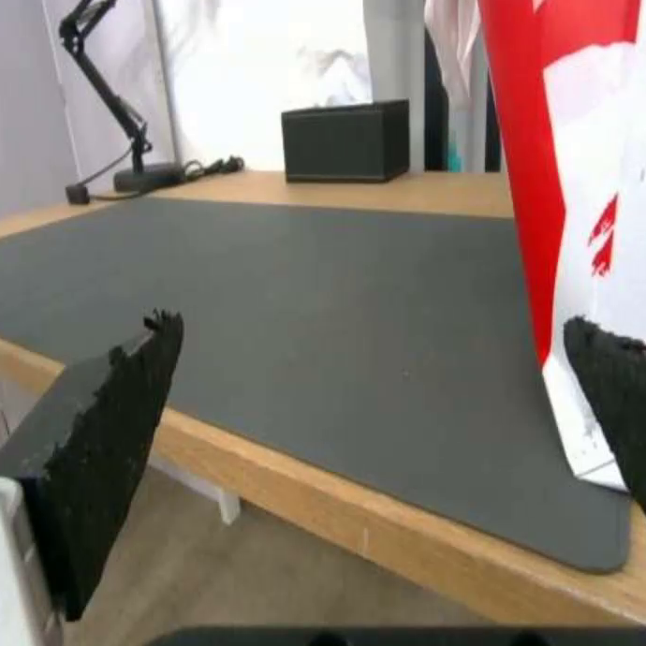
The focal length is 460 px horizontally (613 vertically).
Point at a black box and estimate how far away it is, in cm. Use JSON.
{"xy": [353, 143], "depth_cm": 77.7}
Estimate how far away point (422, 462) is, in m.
0.243
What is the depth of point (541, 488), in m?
0.220
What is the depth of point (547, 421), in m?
0.256
